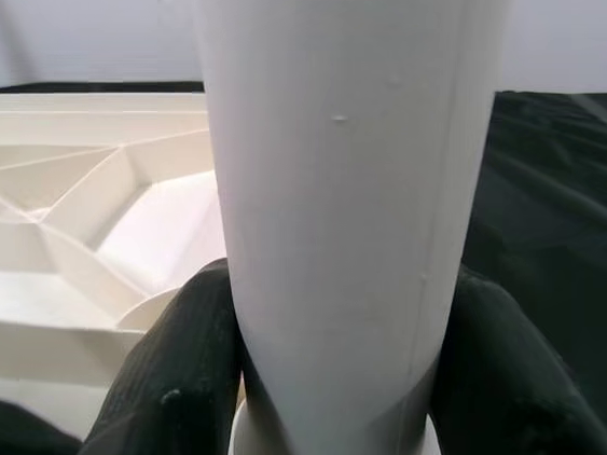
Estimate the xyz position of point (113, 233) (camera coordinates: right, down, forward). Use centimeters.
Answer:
(-11.3, 0.3, 25.5)

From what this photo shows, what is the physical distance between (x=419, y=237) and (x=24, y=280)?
234 millimetres

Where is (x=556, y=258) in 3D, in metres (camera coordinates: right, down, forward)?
(0.145, 0.018, 0.251)

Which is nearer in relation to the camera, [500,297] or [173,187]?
[500,297]

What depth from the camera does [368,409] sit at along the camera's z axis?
0.07 meters

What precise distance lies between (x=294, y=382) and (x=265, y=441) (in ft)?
0.06

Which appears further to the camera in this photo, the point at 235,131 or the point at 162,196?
the point at 162,196

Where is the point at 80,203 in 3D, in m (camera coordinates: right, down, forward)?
(-0.132, -0.014, 0.254)

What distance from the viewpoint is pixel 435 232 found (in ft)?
0.18

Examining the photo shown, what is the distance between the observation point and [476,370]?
63 millimetres

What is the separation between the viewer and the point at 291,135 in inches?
2.00

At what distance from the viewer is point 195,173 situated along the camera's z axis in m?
0.32

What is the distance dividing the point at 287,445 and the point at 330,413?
0.039 feet

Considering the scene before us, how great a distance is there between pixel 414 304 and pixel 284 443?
3.3 cm

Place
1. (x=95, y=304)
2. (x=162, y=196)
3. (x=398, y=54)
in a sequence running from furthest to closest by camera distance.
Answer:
1. (x=162, y=196)
2. (x=95, y=304)
3. (x=398, y=54)

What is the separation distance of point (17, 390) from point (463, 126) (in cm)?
18.7

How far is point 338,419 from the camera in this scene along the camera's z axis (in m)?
0.07

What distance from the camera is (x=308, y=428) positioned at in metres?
0.07

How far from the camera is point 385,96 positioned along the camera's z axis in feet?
0.16

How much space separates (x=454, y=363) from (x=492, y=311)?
1.0cm

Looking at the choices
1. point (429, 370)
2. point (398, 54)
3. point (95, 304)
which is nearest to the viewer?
point (398, 54)

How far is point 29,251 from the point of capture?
224mm

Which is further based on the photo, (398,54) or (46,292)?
(46,292)
